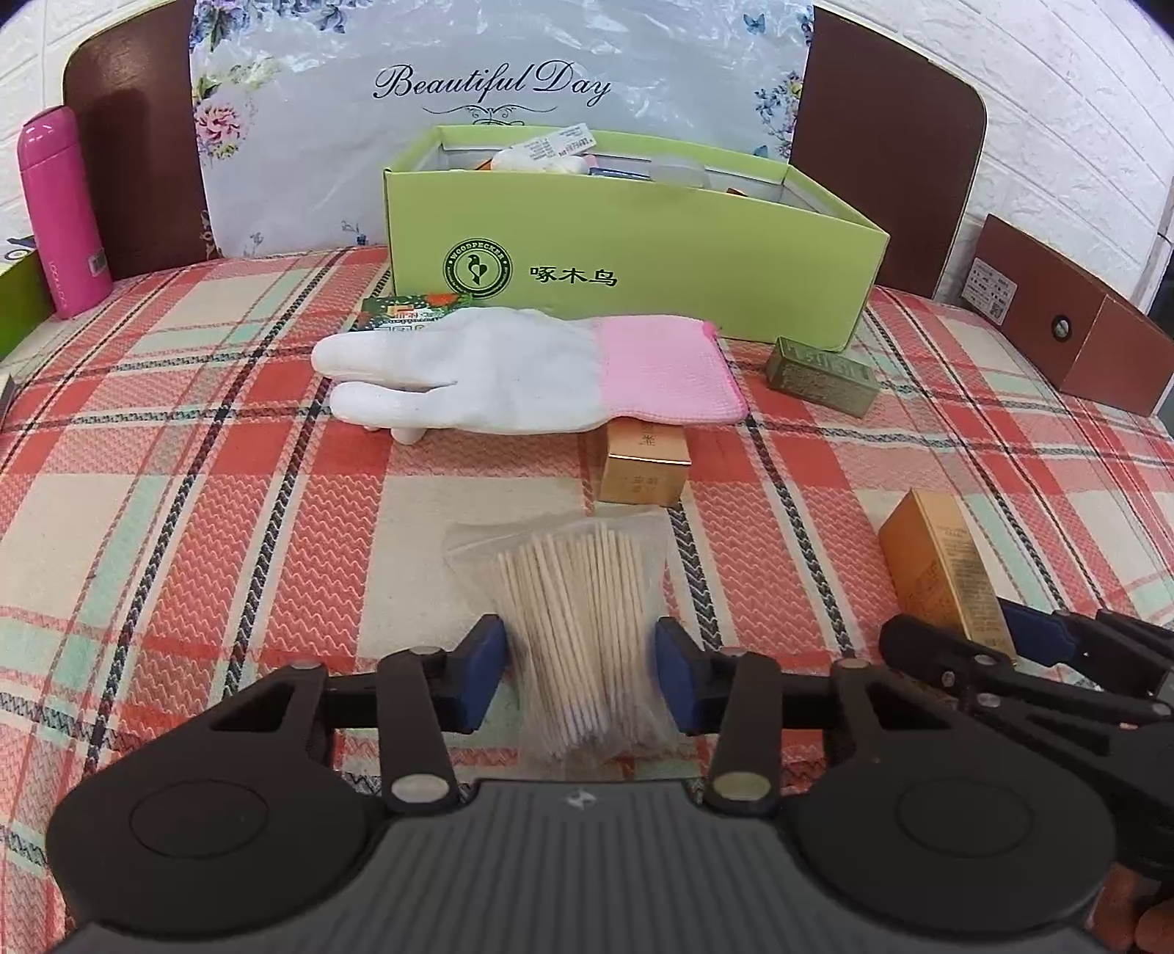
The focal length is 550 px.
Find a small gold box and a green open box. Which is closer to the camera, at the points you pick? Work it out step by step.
Small gold box: at (643, 463), depth ≈ 19.3 cm
Green open box: at (661, 272), depth ≈ 27.4 cm
Comparison: 19.3 < 27.4
Answer: small gold box
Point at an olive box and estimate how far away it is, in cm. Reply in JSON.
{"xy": [822, 375], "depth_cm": 26.5}
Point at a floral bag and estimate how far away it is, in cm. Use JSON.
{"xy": [500, 96], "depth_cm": 31.8}
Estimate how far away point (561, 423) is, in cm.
19.1
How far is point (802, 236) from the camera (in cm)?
25.6
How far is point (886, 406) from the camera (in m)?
0.287
